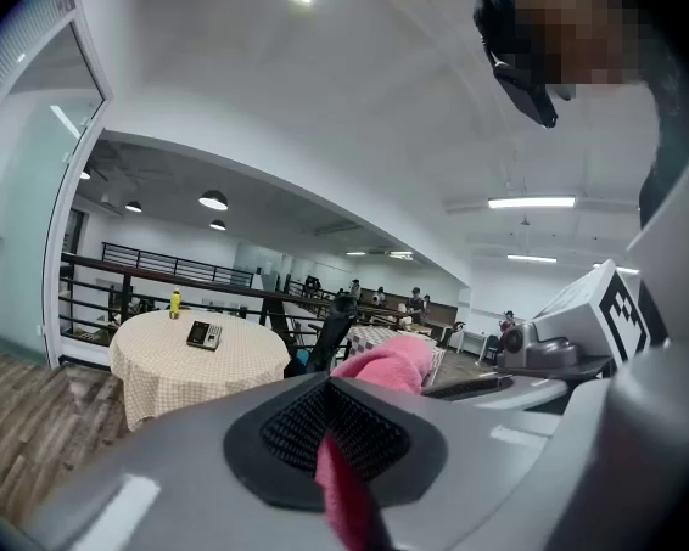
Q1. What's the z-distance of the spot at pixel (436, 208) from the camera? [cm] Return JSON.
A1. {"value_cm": 418.9}

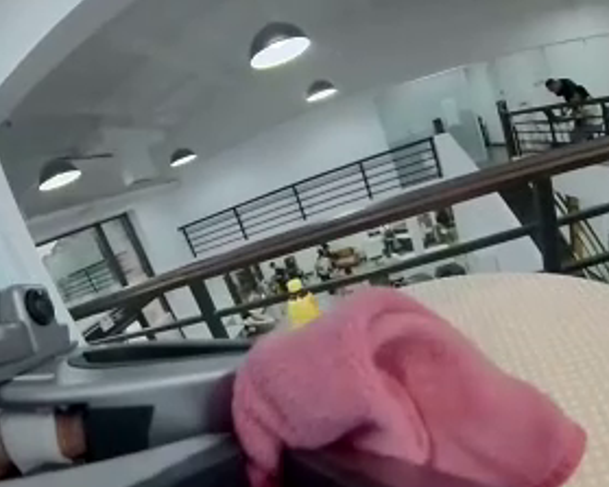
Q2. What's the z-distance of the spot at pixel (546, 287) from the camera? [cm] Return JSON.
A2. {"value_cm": 73.4}

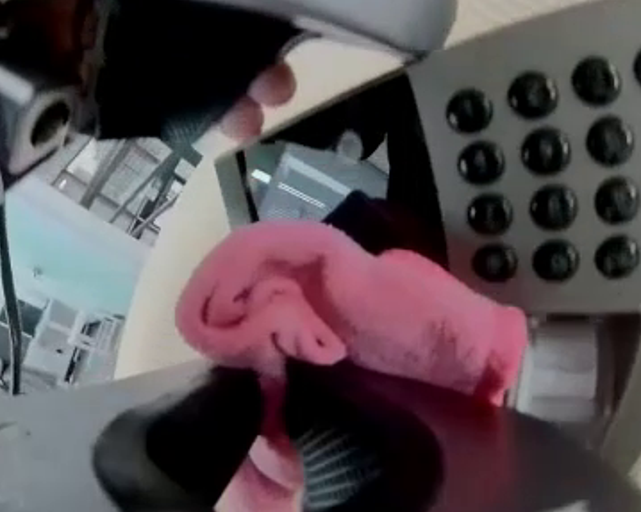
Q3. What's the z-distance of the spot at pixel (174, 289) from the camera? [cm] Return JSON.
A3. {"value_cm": 39.6}

